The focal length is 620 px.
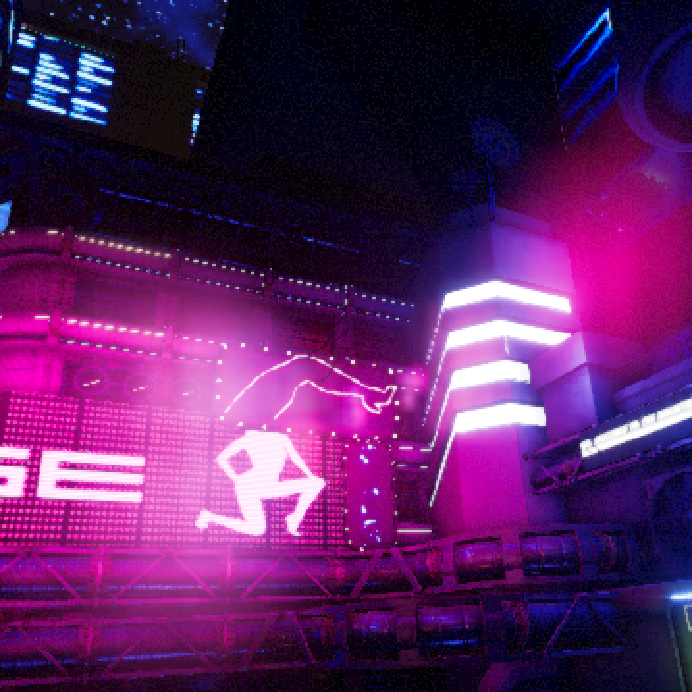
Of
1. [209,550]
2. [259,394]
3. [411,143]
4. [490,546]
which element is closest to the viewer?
[490,546]

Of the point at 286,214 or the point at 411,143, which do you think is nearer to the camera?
the point at 286,214

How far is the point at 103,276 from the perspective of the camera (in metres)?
33.0

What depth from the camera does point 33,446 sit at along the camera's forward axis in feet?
87.1

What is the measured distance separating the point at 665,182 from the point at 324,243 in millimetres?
22681

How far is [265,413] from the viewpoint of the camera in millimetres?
31113

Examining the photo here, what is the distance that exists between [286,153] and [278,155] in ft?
3.00

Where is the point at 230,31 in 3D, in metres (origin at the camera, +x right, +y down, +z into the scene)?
(-11.13, -30.58, 64.64)

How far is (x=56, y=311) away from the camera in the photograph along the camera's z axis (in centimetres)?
3008

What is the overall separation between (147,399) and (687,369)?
81.0 ft

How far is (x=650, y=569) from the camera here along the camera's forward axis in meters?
25.1

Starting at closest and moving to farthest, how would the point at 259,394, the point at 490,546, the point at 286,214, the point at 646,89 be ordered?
the point at 646,89, the point at 490,546, the point at 259,394, the point at 286,214

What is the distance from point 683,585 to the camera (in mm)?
19987

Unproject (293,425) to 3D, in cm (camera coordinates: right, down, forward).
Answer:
(-258, 414, 3145)

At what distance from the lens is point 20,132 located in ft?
115

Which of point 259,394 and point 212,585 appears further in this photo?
point 259,394

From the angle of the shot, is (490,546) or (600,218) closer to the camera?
(490,546)

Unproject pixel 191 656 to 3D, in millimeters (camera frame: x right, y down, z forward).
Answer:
(-6112, 12433, 24039)

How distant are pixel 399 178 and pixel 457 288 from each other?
4133 cm

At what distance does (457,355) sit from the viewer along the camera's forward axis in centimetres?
3458

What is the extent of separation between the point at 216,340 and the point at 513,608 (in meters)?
19.8

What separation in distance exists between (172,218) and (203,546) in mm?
25066

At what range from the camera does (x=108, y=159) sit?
41399 mm
